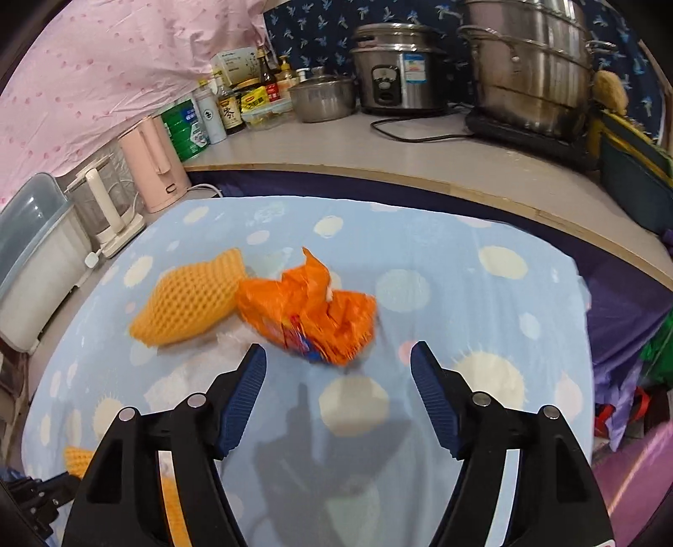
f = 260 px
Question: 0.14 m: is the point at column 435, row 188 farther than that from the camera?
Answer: yes

